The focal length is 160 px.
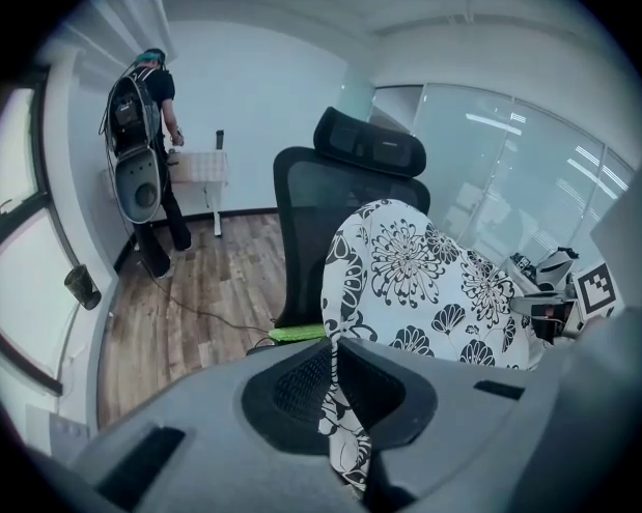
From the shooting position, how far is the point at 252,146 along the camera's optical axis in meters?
1.578

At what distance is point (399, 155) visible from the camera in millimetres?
406

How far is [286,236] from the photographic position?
39.0 cm

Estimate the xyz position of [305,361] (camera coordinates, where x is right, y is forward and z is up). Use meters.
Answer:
(-0.009, 0.075, -0.056)

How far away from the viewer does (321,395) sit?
87 millimetres

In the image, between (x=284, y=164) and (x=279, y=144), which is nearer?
(x=284, y=164)

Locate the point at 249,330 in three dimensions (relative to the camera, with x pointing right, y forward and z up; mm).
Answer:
(-444, 870, -450)

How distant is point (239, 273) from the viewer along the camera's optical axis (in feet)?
4.074

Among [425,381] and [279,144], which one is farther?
[279,144]

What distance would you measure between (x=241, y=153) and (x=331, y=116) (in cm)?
179.6

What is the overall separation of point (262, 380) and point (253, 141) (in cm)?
219.3

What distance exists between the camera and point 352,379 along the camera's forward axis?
8.4cm

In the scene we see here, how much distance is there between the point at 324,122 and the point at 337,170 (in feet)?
0.413

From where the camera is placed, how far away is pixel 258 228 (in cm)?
188.1

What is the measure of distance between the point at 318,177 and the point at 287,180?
0.080 meters

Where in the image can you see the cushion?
(428, 285)

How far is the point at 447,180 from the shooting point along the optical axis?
139.0 centimetres

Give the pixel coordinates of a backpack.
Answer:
(145, 131)

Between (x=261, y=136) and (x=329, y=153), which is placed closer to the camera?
(x=329, y=153)
